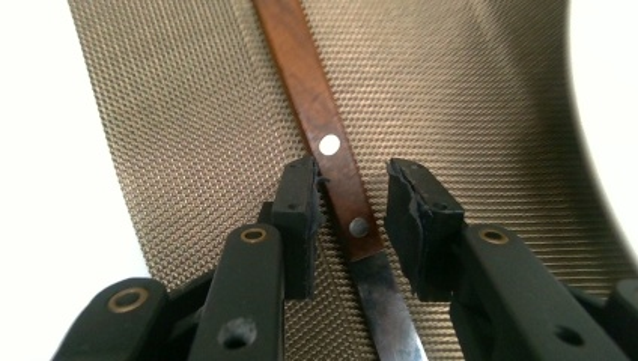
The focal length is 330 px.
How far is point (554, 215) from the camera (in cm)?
11.6
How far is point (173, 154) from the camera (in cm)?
11.5
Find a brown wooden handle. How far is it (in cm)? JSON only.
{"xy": [282, 18], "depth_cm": 11.1}
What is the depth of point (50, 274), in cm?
11.1
